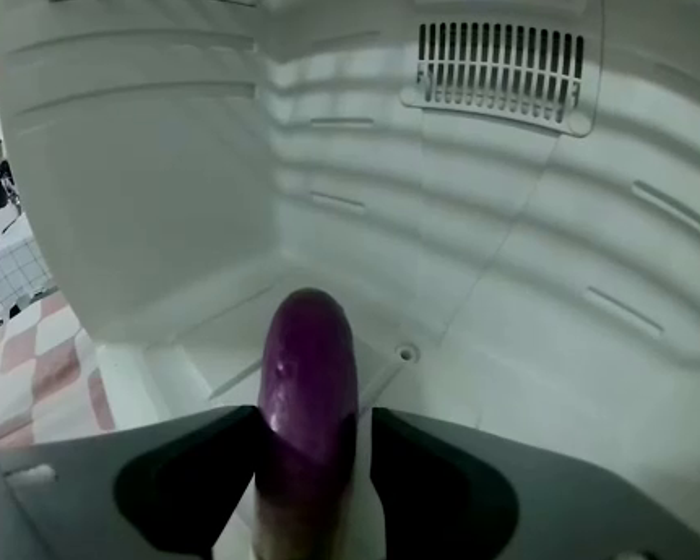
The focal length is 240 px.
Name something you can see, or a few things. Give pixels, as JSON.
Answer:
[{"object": "eggplant", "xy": [307, 364]}]

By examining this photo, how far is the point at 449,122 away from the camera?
5.10 inches

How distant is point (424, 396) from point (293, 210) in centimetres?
20.2

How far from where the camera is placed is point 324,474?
0.07 m

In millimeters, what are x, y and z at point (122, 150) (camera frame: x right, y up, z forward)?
(-151, 94, 116)

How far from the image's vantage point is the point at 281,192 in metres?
0.24

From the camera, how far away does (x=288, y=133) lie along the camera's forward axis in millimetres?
201

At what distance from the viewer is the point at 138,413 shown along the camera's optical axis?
0.11 metres

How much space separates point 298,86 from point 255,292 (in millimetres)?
187

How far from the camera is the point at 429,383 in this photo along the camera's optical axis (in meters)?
0.17

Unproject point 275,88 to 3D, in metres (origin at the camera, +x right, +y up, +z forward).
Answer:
(-0.061, 0.172, 0.182)

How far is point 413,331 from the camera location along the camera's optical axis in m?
0.20

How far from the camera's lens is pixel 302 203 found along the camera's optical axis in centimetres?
22.7

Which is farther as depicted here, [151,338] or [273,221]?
[273,221]

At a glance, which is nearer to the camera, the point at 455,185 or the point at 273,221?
the point at 455,185

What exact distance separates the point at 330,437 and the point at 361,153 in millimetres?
177

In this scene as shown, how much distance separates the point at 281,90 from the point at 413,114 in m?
0.12

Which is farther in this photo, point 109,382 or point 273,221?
point 273,221
